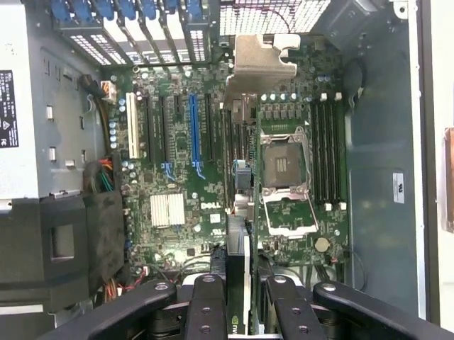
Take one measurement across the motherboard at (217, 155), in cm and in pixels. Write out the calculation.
True span ~ 30.7 cm
Edges: (120, 160), (344, 149)
Span in pixels = sqrt((344 - 120)**2 + (160 - 149)**2) = 224 px
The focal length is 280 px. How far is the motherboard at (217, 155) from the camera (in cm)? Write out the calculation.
Depth = focal length * true span / span in pixels = 280 * 30.7 / 224 = 38.4 cm
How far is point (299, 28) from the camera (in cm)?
33.5
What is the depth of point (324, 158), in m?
0.39
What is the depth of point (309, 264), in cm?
39.2
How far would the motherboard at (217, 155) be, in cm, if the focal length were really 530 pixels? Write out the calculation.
Depth = focal length * true span / span in pixels = 530 * 30.7 / 224 = 72.6 cm
